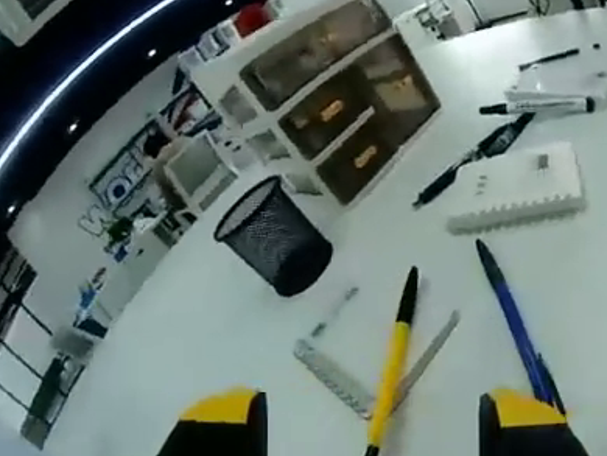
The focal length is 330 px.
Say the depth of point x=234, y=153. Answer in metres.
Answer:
Roughly 2.72 metres from the viewpoint.
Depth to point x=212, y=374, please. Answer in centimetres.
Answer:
Depth: 34 centimetres.
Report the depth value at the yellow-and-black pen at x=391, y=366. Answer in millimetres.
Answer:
177 millimetres from the camera.
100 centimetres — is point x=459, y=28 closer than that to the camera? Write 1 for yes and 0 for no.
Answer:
0
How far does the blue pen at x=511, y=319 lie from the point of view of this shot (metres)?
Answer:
It's roughly 0.15 metres from the lens.
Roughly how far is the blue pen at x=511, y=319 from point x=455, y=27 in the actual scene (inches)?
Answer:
Around 179 inches.
